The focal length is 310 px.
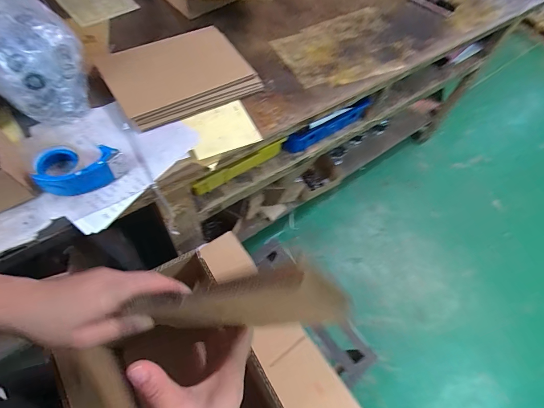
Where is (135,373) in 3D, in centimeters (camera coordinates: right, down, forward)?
(-10.6, 13.1, 24.2)

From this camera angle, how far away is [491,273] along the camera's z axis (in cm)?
150.1

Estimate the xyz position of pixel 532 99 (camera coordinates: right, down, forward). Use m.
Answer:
(1.610, -0.647, 1.938)

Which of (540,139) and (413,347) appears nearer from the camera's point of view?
(413,347)

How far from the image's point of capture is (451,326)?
1.35m

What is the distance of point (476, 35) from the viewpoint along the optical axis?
3.422ft

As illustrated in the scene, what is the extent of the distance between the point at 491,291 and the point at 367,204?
69.0 centimetres

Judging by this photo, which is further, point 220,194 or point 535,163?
point 535,163

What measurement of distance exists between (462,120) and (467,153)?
0.717 ft

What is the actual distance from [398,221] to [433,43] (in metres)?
0.82

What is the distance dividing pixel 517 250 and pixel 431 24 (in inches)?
47.16

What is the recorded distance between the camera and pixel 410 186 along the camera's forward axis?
165.5cm

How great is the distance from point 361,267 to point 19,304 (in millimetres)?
1332

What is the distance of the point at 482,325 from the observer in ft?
4.57

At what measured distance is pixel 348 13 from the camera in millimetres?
1018

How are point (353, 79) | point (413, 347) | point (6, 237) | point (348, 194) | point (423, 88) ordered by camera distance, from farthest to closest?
point (348, 194) → point (413, 347) → point (423, 88) → point (353, 79) → point (6, 237)

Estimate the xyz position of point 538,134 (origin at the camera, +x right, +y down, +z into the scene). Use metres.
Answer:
(1.612, -0.419, 1.892)

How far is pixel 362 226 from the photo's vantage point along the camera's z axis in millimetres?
1510

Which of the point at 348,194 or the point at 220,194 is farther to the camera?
the point at 348,194

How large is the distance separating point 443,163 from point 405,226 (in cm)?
49.1

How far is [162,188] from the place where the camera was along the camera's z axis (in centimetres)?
66.3

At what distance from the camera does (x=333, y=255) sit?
1474 millimetres

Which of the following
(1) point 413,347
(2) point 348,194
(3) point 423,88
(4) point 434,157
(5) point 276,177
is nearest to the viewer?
(5) point 276,177
